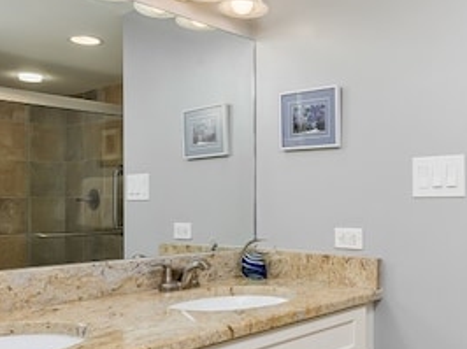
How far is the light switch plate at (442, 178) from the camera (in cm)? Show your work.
Endpoints: (412, 176), (465, 176)
Physical span ~ 17.2 cm
Apparent span = 465 - 412 = 53 px
Focal length ~ 530 px
Depth = focal length * physical span / apparent span = 530 * 17.2 / 53 = 172.0 cm
